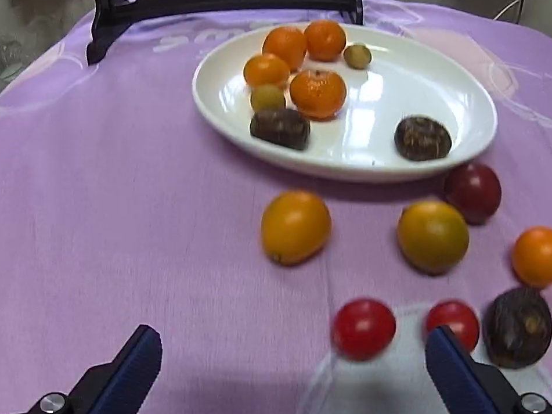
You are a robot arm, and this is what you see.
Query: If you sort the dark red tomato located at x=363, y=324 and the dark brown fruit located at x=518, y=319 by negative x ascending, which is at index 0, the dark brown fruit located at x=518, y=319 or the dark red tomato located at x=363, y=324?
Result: the dark brown fruit
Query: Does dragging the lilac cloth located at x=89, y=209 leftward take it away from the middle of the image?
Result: yes
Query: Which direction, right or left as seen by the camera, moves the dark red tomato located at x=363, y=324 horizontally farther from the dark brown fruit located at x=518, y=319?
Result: left
